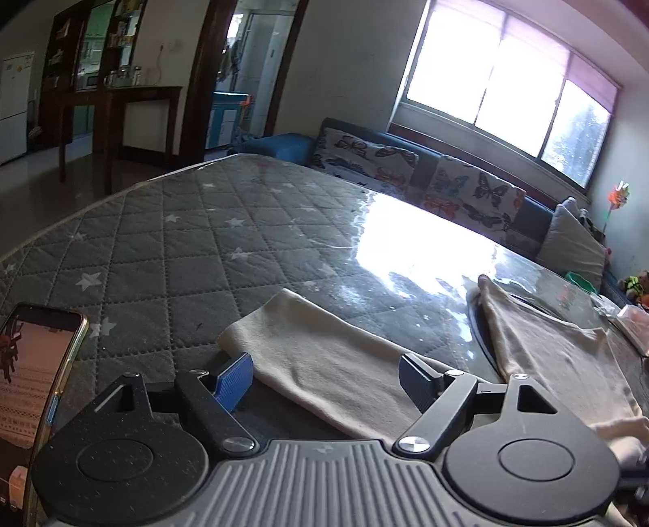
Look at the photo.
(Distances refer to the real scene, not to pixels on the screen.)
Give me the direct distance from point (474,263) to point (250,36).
Straight line: 4.24 meters.

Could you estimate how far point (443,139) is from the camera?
Close to 2.20 meters.

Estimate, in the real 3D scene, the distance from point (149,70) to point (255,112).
Somewhere around 1.64 meters.

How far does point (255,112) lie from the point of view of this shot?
Its depth is about 3.30 meters.

